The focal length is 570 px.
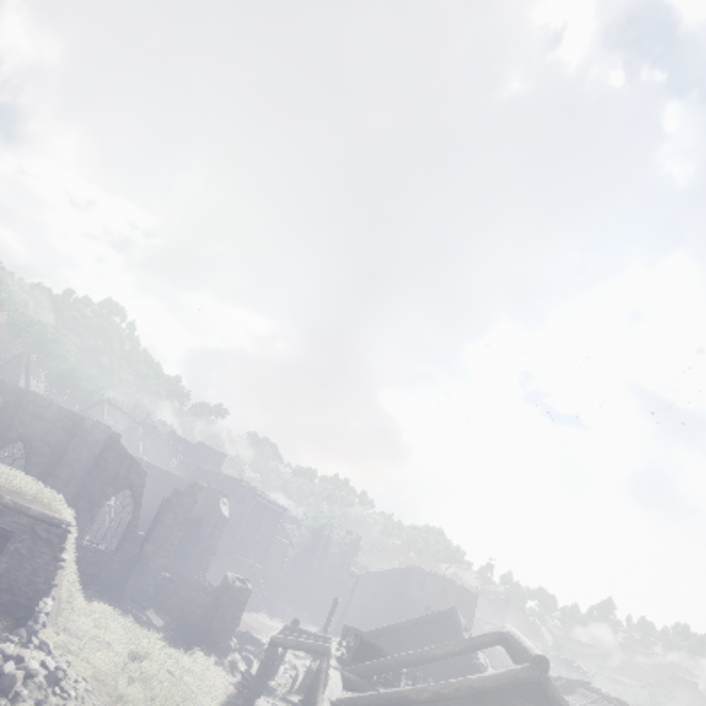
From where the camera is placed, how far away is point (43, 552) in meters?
18.6

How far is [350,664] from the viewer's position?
19.9 meters

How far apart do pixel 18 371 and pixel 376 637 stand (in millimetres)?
41267

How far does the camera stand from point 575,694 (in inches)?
1301

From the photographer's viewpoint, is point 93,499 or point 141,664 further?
point 93,499

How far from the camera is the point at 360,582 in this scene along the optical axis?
74788 mm

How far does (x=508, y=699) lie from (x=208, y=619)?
61.9 feet

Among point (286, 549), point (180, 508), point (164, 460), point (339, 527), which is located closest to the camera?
point (180, 508)

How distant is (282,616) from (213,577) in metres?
9.78

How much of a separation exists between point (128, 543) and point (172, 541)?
2.03m

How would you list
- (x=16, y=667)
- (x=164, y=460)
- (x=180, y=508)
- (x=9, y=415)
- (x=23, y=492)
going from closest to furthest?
(x=16, y=667) → (x=23, y=492) → (x=9, y=415) → (x=180, y=508) → (x=164, y=460)

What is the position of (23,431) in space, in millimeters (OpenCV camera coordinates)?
(-14975, 3518, 25991)

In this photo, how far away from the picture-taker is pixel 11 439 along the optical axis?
84.5ft

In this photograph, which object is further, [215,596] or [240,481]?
[240,481]

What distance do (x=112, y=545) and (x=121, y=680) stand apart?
77.3 feet

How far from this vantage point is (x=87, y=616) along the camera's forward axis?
22.3 m

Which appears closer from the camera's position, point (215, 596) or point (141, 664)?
point (141, 664)

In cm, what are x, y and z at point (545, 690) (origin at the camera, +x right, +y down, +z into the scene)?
(462, 808, 1428)

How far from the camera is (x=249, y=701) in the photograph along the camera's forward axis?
73.4 ft

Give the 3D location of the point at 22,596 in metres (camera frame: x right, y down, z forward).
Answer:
(-10.27, 7.50, 18.07)

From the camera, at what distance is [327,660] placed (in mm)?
21829

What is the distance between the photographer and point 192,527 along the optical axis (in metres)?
39.6

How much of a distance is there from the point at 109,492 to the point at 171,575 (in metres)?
8.52
